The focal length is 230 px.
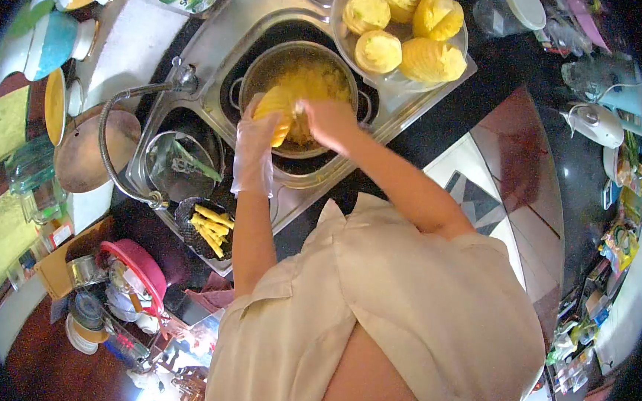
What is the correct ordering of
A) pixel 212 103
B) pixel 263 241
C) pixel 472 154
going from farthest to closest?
pixel 472 154 > pixel 212 103 > pixel 263 241

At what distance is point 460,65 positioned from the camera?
8.98 inches

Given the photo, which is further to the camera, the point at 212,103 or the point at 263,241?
the point at 212,103

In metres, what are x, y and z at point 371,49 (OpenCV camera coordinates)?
(0.069, -0.201, 0.251)

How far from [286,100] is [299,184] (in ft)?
0.603

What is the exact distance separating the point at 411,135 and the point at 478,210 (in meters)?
1.204

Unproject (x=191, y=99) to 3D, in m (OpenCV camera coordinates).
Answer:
(-0.297, -0.237, 0.431)

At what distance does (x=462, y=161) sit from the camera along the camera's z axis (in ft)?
3.723

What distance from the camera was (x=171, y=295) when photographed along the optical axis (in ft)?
2.804

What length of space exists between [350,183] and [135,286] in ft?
2.488

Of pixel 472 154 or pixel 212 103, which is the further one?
pixel 472 154

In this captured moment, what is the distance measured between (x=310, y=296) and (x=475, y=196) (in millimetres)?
1401

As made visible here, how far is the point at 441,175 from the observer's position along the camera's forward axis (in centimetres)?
118.1

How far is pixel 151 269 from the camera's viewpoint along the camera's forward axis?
0.632 meters

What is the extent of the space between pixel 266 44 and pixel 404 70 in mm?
300

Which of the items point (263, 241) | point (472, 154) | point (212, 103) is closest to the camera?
point (263, 241)

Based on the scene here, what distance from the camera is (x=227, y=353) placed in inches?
7.82

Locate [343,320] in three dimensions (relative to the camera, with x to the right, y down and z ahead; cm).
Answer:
(2.3, 11.7, 20.1)

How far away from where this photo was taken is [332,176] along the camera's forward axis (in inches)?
18.81

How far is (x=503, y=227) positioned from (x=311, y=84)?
5.112 ft

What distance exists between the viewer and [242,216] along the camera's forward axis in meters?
0.382

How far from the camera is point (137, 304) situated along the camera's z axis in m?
0.603

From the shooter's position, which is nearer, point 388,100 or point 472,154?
point 388,100
